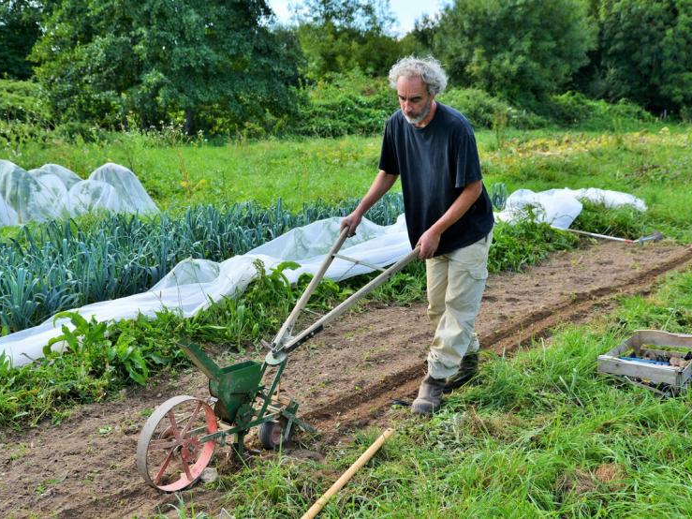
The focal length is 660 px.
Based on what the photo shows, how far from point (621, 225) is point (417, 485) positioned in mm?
6412

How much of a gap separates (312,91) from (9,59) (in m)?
11.0

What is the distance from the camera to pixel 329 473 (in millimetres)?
3103

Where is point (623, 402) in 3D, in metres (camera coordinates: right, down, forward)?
(1.47, 0.76, 3.54)

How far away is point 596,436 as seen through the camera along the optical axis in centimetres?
320

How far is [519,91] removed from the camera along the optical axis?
27359 millimetres

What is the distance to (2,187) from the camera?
23.8 ft

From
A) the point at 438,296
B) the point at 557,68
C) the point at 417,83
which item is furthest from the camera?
the point at 557,68

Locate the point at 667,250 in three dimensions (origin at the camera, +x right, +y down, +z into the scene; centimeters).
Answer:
(360, -10, 746)

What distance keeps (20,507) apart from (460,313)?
7.82ft

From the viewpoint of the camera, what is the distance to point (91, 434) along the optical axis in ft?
11.6

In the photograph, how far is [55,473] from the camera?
3163 mm

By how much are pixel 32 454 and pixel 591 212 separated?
23.4 ft

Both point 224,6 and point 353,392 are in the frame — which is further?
point 224,6

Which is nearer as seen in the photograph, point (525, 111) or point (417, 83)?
point (417, 83)

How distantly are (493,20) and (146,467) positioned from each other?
28376 mm

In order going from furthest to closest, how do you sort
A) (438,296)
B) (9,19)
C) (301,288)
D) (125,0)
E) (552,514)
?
(9,19) > (125,0) > (301,288) > (438,296) > (552,514)

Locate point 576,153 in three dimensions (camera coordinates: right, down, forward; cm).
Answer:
(458, -212, 1324)

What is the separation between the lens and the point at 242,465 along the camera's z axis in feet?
10.5

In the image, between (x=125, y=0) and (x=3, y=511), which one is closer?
(x=3, y=511)

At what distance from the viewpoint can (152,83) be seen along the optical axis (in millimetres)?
16356

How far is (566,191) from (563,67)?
2185cm

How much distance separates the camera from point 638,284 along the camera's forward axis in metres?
6.24
